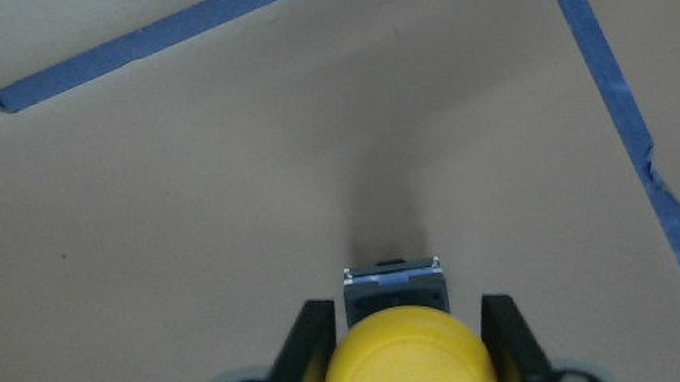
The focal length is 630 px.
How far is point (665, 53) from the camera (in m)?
0.220
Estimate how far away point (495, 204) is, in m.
0.218
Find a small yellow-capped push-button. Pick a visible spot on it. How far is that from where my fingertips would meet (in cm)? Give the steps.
Where the fingertips would meet: at (404, 337), depth ≈ 16.0 cm
Small yellow-capped push-button: at (410, 369), depth ≈ 14.0 cm
Forward = object depth - fingertip depth = 14.0 - 16.0 = -2.0 cm
Right of the fingertips ≈ 0.0 cm
Down from the fingertips ≈ 0.0 cm
Straight-line distance = √(forward² + right² + down²) = √((-2.0)² + 0.0² + 0.0²) = 2.0 cm
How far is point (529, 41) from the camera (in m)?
0.220
